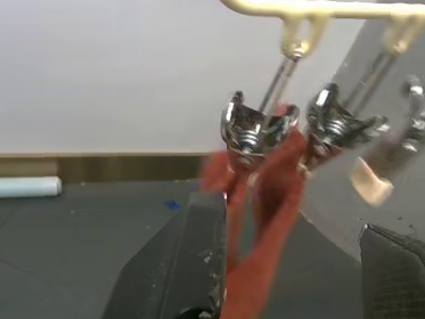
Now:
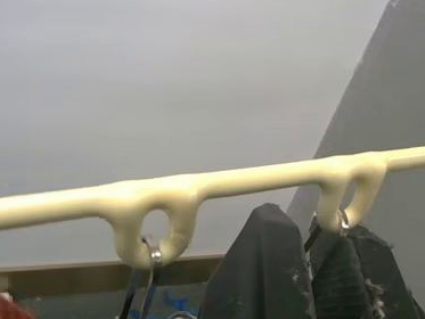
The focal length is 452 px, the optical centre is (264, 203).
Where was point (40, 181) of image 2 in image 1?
[97, 47]
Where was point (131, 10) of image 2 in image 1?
out of view
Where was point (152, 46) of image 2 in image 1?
out of view
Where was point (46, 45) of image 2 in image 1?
out of view
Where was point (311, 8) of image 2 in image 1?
out of view
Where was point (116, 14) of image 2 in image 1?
out of view
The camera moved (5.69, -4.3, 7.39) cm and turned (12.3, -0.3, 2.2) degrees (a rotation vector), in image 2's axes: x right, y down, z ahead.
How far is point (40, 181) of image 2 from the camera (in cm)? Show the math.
In image 1: (97, 47)
Lens distortion: small
Without the rotation = (97, 47) rotated by (-12.3, 0.3, -2.2) degrees = (104, 156)
Disparity in x = 104 - 40 = 64 px
Pixels from centre = 104 - 264 = -160 px
Depth = (focal length · move right - pixels from centre · move ahead) / disparity = (452 · 5.69 - (-160) · 7.39) / 64 = (2571.88 - (-1182.4)) / 64 = 3754.28 / 64 = 58.7 cm
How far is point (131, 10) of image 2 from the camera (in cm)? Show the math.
In image 1: out of view, so can't triangulate
Depth by eye ≈ 48.3 cm
